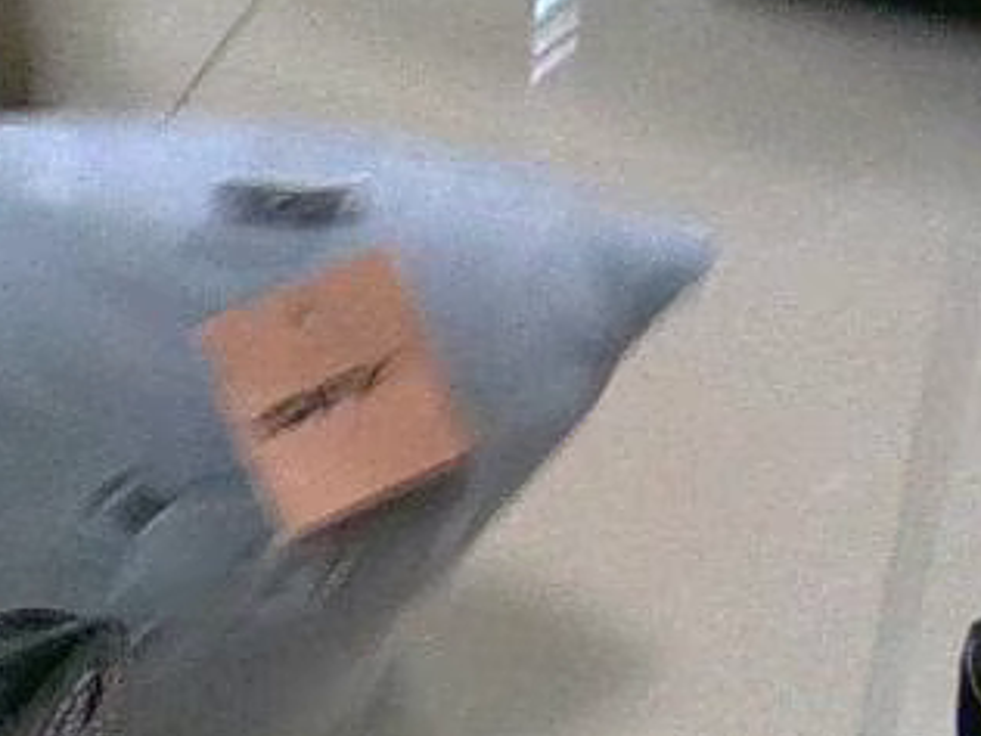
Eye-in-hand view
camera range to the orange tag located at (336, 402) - 26.9 centimeters
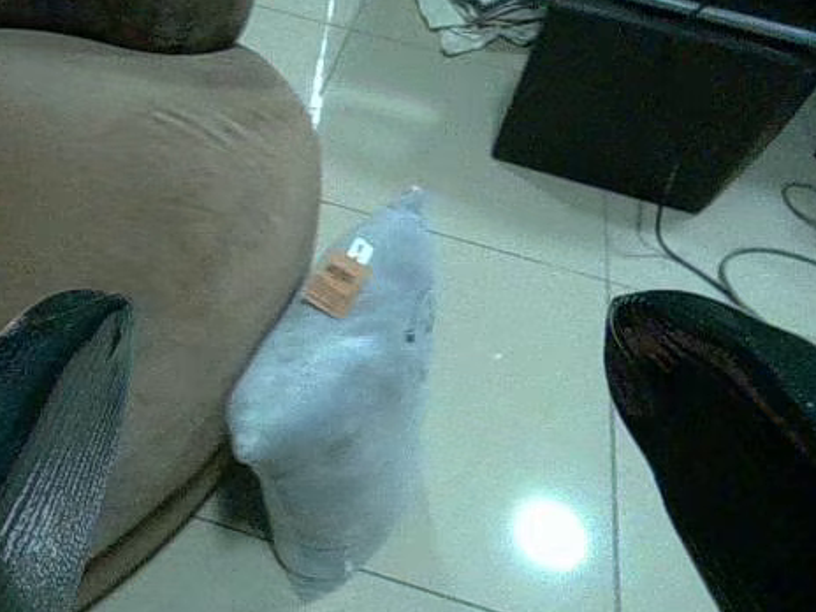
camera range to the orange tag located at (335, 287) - 54.2 centimeters
